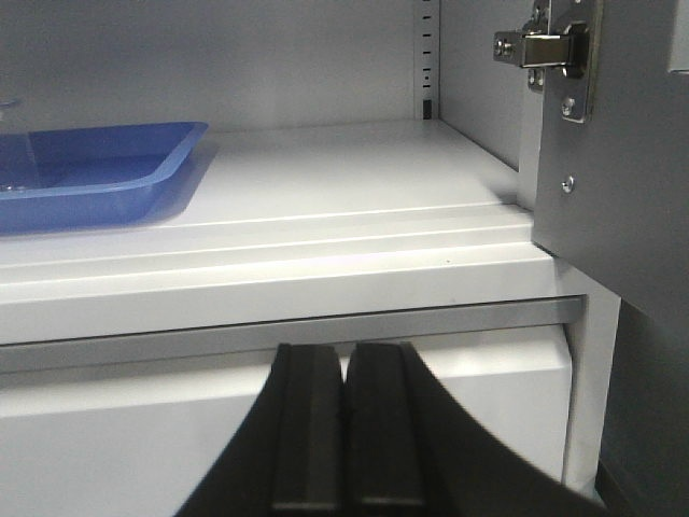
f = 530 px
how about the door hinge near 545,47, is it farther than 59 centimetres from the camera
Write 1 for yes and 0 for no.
0

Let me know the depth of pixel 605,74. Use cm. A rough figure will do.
About 23 centimetres from the camera.

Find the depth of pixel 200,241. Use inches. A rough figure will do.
It's about 12 inches away.

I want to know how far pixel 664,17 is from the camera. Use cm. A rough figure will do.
It's roughly 19 centimetres from the lens.

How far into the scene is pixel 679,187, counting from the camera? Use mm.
Pixel 679,187 sits about 191 millimetres away.

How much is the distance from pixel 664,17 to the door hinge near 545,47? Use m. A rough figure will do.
It's about 0.06 metres.

